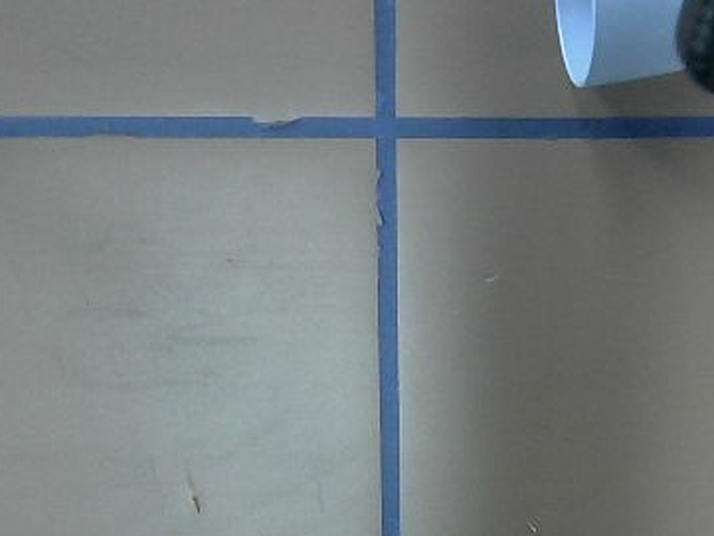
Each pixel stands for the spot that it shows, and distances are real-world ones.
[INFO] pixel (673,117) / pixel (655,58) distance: 3.1 inches.
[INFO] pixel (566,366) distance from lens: 18.1 inches.
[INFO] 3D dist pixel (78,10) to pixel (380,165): 6.2 inches.
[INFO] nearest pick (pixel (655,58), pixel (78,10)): Pixel (655,58).
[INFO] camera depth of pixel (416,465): 18.8 inches.
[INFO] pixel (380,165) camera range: 17.9 inches.
